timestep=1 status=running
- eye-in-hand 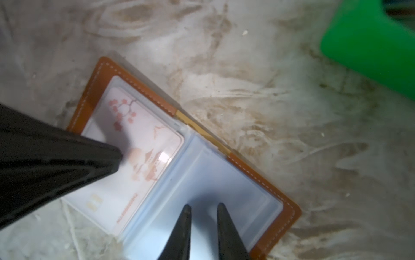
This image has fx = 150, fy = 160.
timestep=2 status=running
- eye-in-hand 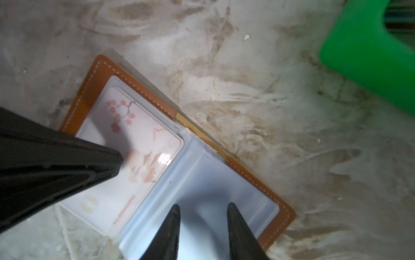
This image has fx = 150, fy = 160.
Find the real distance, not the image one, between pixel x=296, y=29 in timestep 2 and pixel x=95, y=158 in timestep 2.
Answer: Around 133 mm
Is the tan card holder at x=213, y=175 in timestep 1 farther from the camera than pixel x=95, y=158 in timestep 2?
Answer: Yes
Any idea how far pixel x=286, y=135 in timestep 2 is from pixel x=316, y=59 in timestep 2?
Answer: Around 46 mm
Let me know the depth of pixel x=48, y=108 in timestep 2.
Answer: Around 105 mm
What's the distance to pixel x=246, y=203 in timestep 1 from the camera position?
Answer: Around 99 mm
